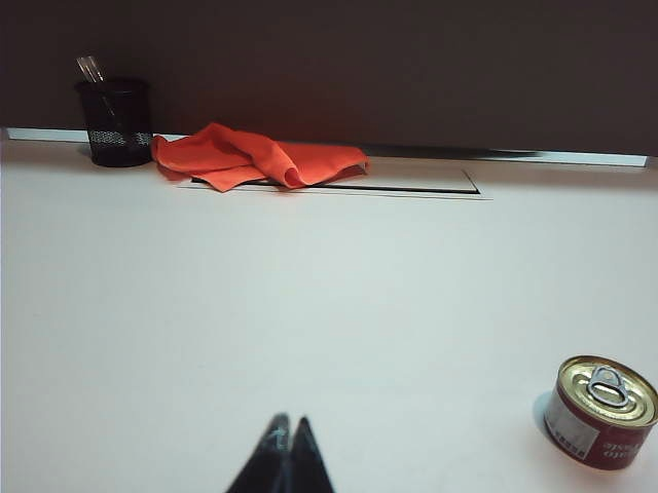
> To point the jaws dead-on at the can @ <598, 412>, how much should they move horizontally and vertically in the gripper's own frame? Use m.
0.148 m right and 0.120 m down
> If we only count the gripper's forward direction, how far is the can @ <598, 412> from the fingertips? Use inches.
4.5 in
